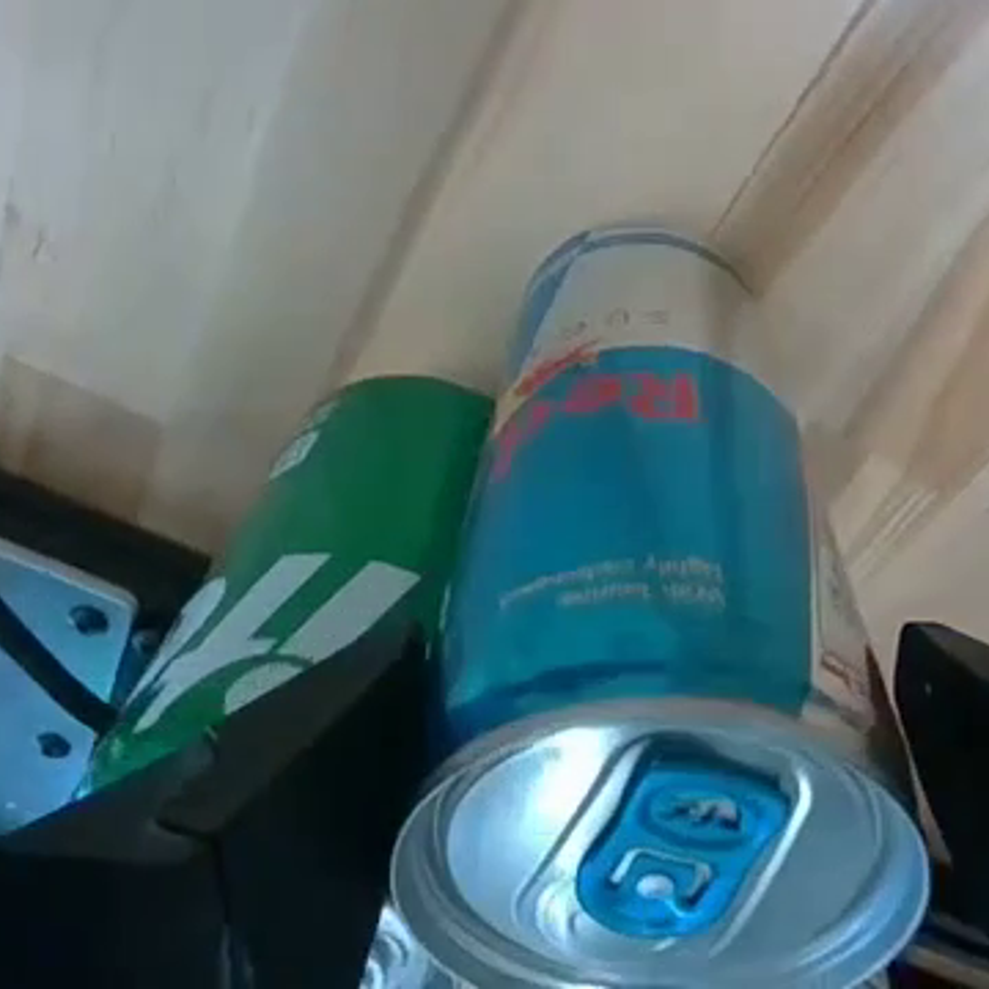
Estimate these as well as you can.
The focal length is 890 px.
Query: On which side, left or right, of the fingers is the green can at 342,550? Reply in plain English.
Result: Left.
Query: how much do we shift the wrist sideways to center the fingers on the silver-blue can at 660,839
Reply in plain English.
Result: Just about 0.3 centimeters to the left.
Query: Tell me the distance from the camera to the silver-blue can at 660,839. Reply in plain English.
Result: Maybe 8.4 centimeters.
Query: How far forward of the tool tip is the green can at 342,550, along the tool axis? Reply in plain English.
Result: Close to 4.4 centimeters.
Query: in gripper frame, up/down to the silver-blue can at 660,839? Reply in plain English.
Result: Shift 0.3 centimeters down to line up.
